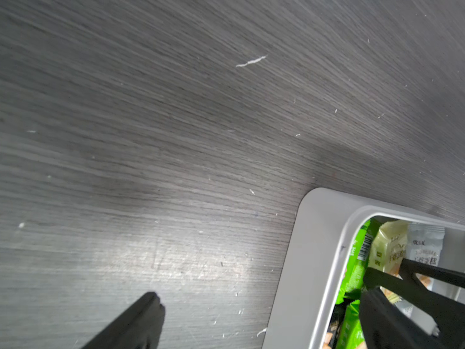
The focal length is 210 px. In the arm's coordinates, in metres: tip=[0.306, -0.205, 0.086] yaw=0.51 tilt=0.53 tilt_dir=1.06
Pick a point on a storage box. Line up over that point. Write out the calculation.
Storage box: pixel (332, 212)
Spot straight below the gripper: (210, 240)
Error right in the picture ~ 0.081 m
Error up in the picture ~ 0.019 m
Picture right, in the arm's axes = (cos(yaw), sin(yaw)) = (cos(0.51), sin(0.51)) = (0.873, 0.488)
Picture up, in the arm's axes = (-sin(yaw), cos(yaw)) = (-0.488, 0.873)
Move = error right * picture right + error up * picture up = 0.081 * (0.873, 0.488) + 0.019 * (-0.488, 0.873) = (0.061, 0.056) m
Target = tip + move = (0.306, -0.205) + (0.061, 0.056) = (0.367, -0.149) m
Distance to move = sqrt(0.061**2 + 0.056**2) = 0.083 m
Already lined up (within 0.02 m)? 0.083 >= 0.02, so no
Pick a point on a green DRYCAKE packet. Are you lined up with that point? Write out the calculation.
Green DRYCAKE packet: pixel (354, 267)
Spot straight below the gripper: (210, 240)
Error right in the picture ~ 0.118 m
Error up in the picture ~ -0.035 m
Picture right, in the arm's axes = (cos(yaw), sin(yaw)) = (cos(0.51), sin(0.51)) = (0.873, 0.488)
Picture up, in the arm's axes = (-sin(yaw), cos(yaw)) = (-0.488, 0.873)
Move = error right * picture right + error up * picture up = 0.118 * (0.873, 0.488) + (-0.035) * (-0.488, 0.873) = (0.120, 0.027) m
Target = tip + move = (0.306, -0.205) + (0.120, 0.027) = (0.426, -0.178) m
Distance to move = sqrt(0.120**2 + 0.027**2) = 0.123 m
Lined up (within 0.02 m)? 0.123 >= 0.02, so no
